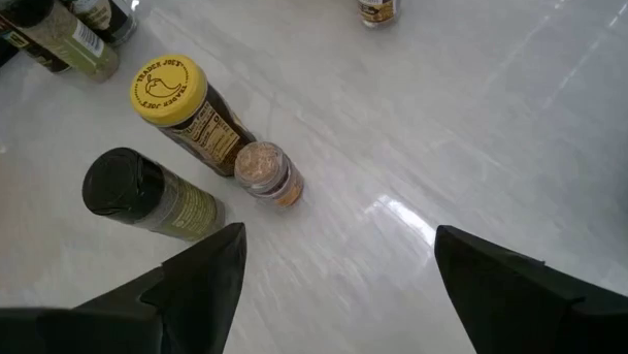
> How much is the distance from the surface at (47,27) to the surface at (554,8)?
46.6 cm.
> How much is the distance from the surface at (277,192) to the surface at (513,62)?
22.5 cm.
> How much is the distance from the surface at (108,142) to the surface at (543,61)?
42.2 cm.
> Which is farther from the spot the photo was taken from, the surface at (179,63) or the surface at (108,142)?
The surface at (108,142).
